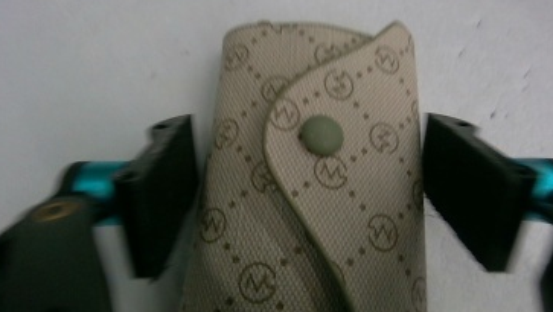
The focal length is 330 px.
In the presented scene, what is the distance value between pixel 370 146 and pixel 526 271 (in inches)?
2.73

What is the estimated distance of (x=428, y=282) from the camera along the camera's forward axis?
10.2 centimetres

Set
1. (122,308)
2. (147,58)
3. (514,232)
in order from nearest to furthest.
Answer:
(514,232) < (122,308) < (147,58)

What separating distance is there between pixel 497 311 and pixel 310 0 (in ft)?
0.417

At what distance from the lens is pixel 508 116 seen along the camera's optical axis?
4.86 inches

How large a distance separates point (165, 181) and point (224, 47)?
0.165 ft

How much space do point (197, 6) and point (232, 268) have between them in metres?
0.098

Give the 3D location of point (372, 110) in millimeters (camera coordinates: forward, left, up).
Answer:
(94, -27, 13)

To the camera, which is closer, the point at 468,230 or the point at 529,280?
the point at 468,230

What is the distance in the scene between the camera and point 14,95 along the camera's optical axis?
0.110 m

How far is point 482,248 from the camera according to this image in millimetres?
76

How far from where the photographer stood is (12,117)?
0.107 meters

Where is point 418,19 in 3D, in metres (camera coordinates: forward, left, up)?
(0.134, -0.058, 0.056)

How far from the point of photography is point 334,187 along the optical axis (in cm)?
8.4

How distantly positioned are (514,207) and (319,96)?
2.07 inches

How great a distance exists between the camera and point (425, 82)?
0.409 feet

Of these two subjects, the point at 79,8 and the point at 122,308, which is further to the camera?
the point at 79,8

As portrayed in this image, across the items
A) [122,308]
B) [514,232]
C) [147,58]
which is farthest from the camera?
[147,58]

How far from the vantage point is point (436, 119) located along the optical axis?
9.2cm

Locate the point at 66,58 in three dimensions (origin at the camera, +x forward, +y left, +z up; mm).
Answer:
(115, 73, 34)

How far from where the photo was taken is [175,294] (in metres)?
0.100

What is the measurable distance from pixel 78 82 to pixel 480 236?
128 millimetres

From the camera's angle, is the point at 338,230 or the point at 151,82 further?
the point at 151,82
